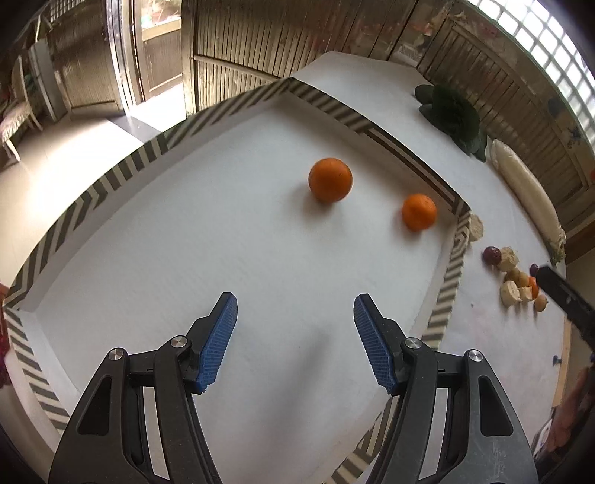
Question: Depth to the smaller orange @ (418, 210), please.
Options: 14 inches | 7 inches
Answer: 7 inches

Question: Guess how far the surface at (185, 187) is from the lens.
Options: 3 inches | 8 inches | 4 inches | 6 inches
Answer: 6 inches

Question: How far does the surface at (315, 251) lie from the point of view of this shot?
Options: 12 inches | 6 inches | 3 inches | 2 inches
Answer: 6 inches

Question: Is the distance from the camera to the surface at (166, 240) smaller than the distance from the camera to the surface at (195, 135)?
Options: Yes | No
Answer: Yes

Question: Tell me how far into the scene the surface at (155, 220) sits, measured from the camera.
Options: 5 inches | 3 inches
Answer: 5 inches

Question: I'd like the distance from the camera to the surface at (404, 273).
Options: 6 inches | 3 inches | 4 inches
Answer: 6 inches

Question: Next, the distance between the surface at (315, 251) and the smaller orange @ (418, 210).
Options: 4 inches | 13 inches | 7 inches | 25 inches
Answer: 4 inches

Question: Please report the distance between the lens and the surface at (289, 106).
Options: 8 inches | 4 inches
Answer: 8 inches

